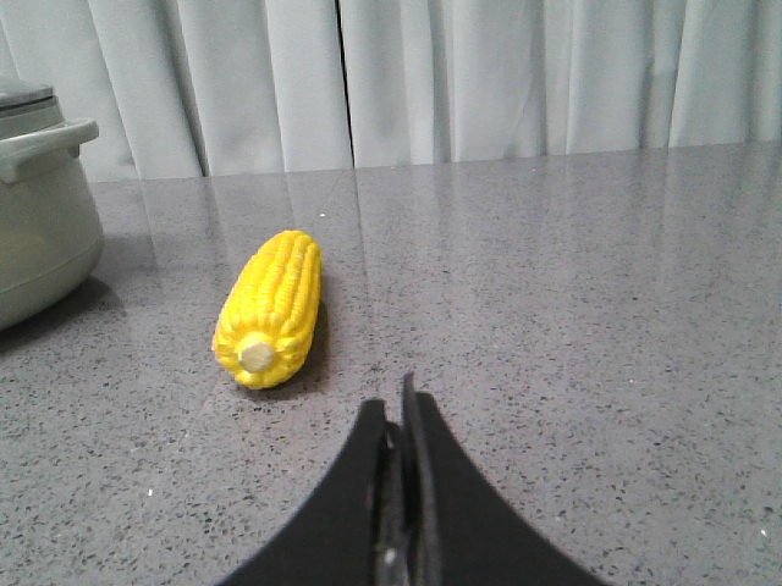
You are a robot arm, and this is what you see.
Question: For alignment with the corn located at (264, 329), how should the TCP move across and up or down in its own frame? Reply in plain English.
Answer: To line the gripper up with the corn located at (264, 329) in its own frame, it should move 6.2 centimetres to the left and 5.1 centimetres down.

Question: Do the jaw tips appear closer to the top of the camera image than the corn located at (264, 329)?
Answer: No.

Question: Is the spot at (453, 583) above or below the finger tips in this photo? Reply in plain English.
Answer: In the photo, the spot at (453, 583) is below the finger tips.

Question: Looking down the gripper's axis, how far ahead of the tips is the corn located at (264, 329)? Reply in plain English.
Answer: Moving straight along its axis, the tool tip reaches the level of the corn located at (264, 329) after 16.0 centimetres.

